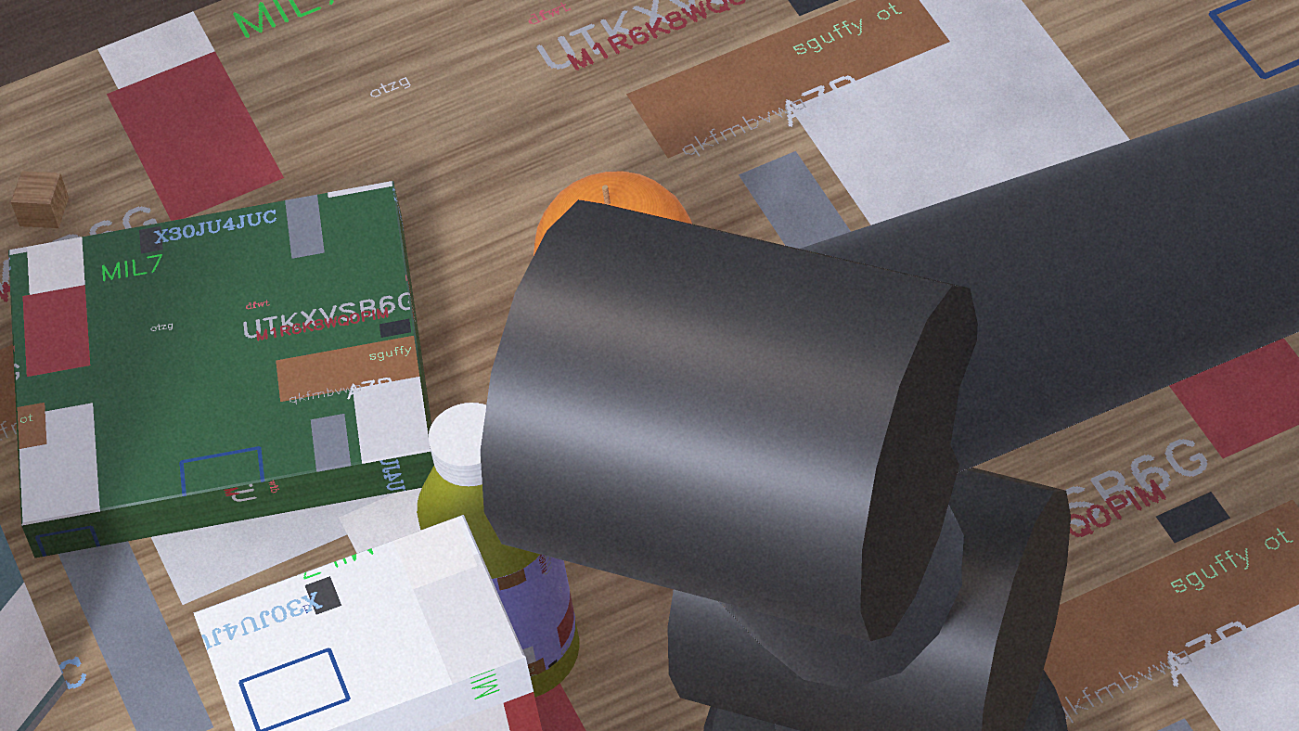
Operator: For the log: distance between the cube near (40,199) and the box near (216,369)? Answer in a sentence.
Robot: I'd say 0.5ft.
Operator: What's the distance to the box near (216,369) from the camera position? Tell me briefly.
Robot: Close to 4.9ft.
Operator: Measure the straight-line distance from point (60,88) to point (57,206). Tell me briefly.
Robot: Around 0.3ft, point to point.
Operator: Can you see whether point (88,348) or point (622,563) is farther from the camera? Tell me briefly.
Robot: Point (88,348), by depth.
